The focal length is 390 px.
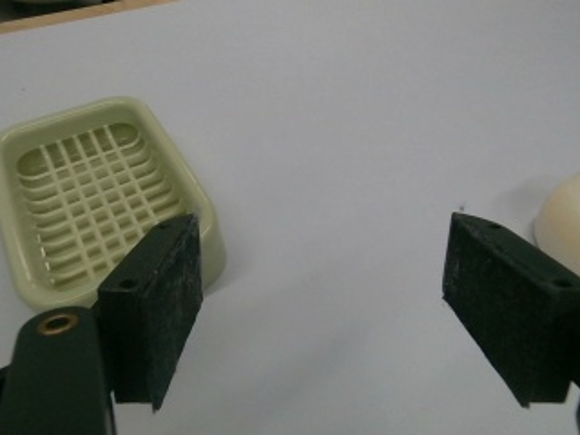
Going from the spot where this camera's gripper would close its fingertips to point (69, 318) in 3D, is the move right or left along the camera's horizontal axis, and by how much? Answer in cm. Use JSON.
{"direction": "left", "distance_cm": 4.6}

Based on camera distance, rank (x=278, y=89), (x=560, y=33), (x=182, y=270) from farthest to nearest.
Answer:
(x=560, y=33) → (x=278, y=89) → (x=182, y=270)

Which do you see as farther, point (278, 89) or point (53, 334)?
point (278, 89)

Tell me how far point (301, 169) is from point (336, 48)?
149 mm

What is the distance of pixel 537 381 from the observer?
72 millimetres

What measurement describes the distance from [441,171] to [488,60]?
0.153 metres

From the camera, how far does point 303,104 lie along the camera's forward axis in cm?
28.1

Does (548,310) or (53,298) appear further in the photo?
(53,298)

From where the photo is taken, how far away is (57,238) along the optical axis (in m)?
0.184

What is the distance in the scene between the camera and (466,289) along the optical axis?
93 mm

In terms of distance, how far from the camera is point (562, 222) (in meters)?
0.191

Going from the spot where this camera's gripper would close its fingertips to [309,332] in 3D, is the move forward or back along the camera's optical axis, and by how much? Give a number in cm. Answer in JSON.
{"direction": "forward", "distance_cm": 6.3}

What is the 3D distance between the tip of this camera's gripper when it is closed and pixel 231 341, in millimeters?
82

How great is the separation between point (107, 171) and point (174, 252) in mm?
149

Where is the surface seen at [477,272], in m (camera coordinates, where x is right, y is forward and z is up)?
(0.042, 0.089, -0.012)

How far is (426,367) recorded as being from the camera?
0.170 m

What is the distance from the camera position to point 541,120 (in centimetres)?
28.4

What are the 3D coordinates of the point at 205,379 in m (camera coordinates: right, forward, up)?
(-0.035, 0.162, -0.067)

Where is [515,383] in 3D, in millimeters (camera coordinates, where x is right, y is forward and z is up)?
(44, 76, -32)

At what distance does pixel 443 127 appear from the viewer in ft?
0.895

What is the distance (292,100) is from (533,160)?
0.543 ft

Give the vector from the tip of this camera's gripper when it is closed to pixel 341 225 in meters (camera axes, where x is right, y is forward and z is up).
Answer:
(0.021, 0.102, 0.003)

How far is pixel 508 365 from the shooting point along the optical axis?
0.079 metres

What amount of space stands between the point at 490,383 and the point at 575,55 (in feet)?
1.060

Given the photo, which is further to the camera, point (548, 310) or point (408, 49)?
point (408, 49)

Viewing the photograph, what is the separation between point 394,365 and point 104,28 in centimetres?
34.7

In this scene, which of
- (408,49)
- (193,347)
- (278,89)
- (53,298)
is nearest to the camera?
(53,298)
